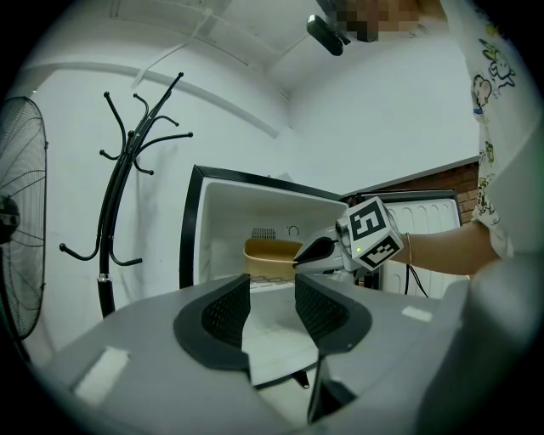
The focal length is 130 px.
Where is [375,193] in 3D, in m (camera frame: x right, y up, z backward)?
(0.282, 0.061, -0.295)

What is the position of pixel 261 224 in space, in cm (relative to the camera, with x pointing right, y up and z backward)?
(-3.9, -3.2, -43.6)

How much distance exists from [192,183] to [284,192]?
0.567 ft

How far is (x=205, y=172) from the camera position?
0.200m

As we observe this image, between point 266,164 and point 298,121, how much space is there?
0.668 meters

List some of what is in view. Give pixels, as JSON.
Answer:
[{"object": "tan open container", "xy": [270, 254]}]

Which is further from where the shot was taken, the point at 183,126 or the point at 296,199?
the point at 183,126

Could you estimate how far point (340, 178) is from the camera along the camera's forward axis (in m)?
0.745

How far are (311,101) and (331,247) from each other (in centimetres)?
143.1

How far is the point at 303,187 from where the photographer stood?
28.9 centimetres

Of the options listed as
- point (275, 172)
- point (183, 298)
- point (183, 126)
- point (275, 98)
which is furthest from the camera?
point (275, 98)

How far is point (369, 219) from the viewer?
0.531 ft

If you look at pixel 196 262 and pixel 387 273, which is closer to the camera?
pixel 196 262

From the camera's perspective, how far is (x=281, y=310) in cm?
39.3

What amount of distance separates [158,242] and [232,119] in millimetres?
908

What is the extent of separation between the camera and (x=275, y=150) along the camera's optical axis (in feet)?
3.184

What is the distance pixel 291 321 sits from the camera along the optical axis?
1.249 feet

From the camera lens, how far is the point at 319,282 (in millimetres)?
90
